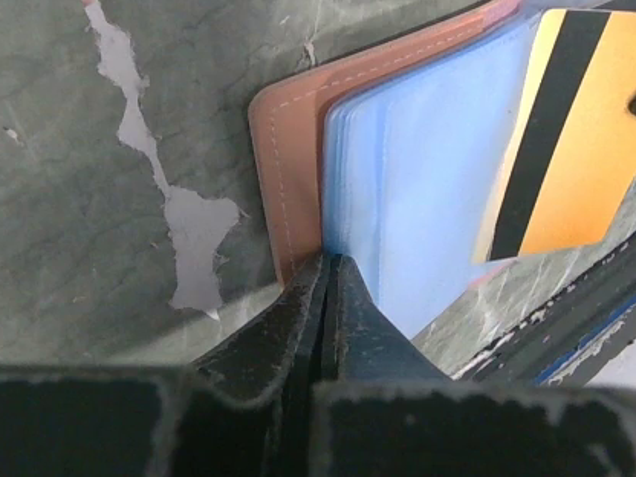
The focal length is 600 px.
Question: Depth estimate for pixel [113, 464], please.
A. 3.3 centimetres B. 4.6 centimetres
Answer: A. 3.3 centimetres

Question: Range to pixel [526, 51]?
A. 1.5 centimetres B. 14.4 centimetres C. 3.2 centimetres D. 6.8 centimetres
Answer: B. 14.4 centimetres

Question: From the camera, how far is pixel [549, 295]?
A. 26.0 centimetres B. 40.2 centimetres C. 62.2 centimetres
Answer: A. 26.0 centimetres

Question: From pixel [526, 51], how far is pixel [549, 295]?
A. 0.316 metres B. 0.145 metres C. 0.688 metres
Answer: B. 0.145 metres

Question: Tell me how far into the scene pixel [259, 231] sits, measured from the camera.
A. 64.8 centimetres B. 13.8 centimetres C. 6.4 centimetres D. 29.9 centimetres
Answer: B. 13.8 centimetres

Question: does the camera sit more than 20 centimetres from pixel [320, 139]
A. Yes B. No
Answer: B. No

